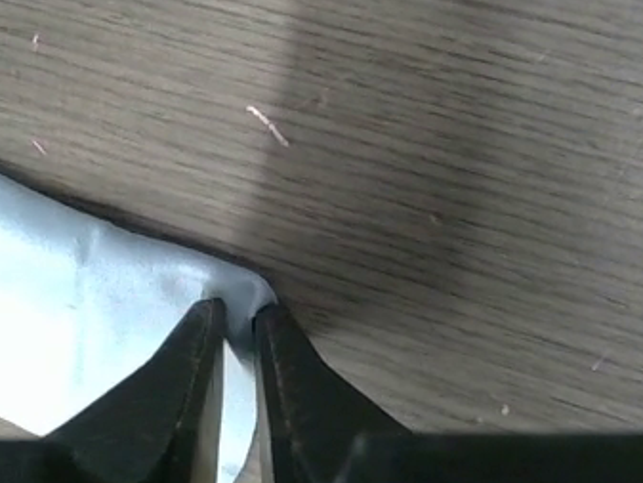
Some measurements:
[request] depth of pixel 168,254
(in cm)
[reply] 14.6cm.
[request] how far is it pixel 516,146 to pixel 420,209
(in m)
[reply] 0.019m.
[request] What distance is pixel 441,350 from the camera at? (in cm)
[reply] 14.4cm.
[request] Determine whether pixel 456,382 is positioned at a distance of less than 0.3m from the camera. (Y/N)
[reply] Y.
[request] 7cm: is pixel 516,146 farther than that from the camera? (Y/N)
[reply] Y.
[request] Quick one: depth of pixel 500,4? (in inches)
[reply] 4.6in.
